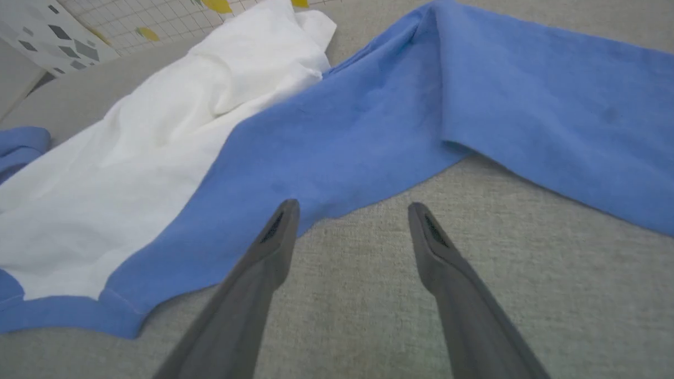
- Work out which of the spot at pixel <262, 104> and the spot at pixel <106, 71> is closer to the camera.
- the spot at pixel <262, 104>
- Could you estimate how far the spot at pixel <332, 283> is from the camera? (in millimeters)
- 133 millimetres
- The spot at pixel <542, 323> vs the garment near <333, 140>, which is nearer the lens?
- the spot at pixel <542, 323>
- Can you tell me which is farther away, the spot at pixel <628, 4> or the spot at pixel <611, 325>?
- the spot at pixel <628, 4>
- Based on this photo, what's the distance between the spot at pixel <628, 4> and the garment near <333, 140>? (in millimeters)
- 206 millimetres
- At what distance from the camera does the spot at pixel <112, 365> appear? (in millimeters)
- 143 millimetres
